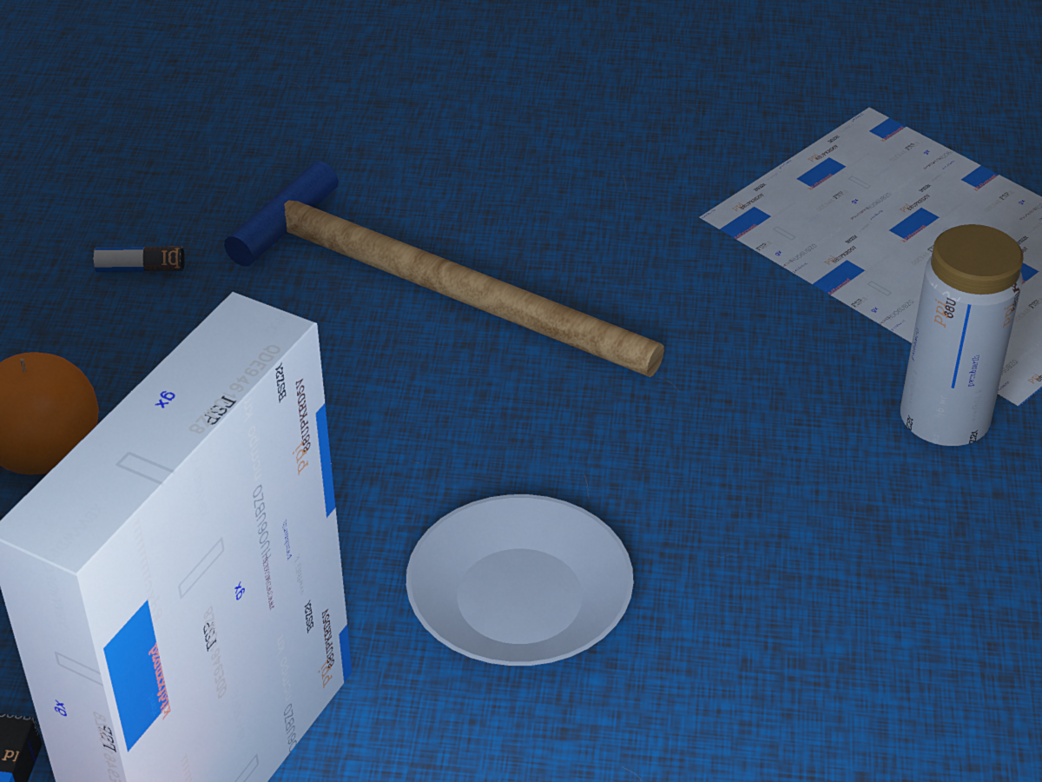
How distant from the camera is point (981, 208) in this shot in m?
1.503

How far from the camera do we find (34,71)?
1.647 metres

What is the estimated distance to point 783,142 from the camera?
1.569 meters

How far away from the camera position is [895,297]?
4.680 feet

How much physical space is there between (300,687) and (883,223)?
2.069 feet

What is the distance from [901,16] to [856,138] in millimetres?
192

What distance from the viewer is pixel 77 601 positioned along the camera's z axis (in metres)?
0.872

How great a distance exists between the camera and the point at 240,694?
1.044m

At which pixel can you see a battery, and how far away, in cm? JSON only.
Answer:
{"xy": [139, 259], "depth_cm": 143.9}

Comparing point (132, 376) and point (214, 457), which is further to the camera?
point (132, 376)

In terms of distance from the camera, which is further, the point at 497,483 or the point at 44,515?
the point at 497,483

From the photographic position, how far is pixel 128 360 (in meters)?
1.380

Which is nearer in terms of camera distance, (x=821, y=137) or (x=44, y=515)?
(x=44, y=515)

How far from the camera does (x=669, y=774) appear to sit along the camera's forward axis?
1118mm

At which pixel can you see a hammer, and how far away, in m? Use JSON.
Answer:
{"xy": [430, 271], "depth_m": 1.417}

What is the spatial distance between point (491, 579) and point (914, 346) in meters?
0.321

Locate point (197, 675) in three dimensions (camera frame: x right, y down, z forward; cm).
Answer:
(-16.6, 14.6, 99.2)

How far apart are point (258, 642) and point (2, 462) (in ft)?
1.020

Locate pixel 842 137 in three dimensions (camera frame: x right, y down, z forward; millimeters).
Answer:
(261, -206, 1573)
